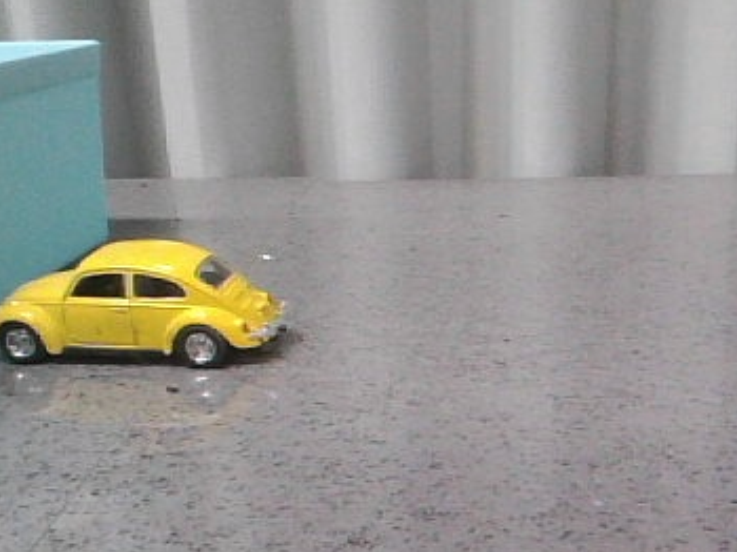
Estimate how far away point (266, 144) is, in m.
0.76
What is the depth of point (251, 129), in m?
0.74
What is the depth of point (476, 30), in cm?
76.4
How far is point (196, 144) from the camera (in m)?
0.72
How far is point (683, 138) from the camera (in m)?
0.72
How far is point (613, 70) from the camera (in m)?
0.78
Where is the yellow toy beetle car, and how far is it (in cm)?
(180, 298), 37.9 cm
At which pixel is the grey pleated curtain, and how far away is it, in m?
(226, 49), 0.714 m
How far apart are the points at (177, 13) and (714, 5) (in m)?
0.36
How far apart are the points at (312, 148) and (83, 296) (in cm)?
45.1
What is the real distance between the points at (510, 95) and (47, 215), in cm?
34.3
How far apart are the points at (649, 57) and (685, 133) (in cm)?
7.1
